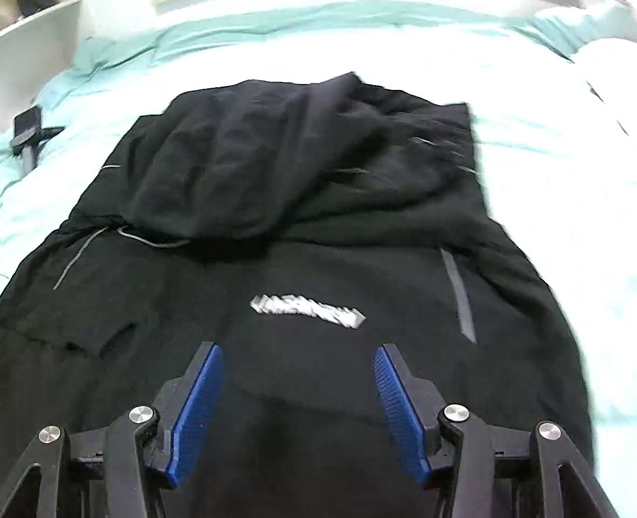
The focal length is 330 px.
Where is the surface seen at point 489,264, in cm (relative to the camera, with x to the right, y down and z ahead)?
(12.6, 0.4, 22.2)

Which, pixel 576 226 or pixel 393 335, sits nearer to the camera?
pixel 393 335

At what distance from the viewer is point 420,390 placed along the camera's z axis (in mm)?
86

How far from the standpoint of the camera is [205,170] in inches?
10.32

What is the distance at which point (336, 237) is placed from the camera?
26.3cm

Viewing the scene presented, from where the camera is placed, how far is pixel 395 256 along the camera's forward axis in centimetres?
24.8

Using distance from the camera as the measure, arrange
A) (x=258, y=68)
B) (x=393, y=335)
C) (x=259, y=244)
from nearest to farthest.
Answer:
(x=393, y=335)
(x=259, y=244)
(x=258, y=68)

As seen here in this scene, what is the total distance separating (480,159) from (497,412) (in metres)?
0.356

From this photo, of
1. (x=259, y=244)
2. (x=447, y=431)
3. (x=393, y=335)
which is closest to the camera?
(x=447, y=431)

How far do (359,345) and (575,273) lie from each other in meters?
0.256

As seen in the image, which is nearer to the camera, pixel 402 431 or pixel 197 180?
pixel 402 431

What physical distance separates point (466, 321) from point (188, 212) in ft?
0.742

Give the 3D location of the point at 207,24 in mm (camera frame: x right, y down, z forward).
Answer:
(-339, -749, 828)

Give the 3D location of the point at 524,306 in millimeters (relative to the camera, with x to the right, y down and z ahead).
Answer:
(142, 32, 197)

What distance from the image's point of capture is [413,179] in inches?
10.54

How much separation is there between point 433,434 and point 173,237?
0.824 feet

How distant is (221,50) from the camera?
32.42 inches

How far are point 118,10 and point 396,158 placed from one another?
1.219 metres

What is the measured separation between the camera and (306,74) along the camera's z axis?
25.42 inches

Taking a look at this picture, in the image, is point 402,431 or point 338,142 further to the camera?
point 338,142

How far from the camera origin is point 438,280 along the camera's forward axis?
0.747ft

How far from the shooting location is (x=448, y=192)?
26.9 centimetres

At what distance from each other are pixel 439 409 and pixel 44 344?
1.044 feet
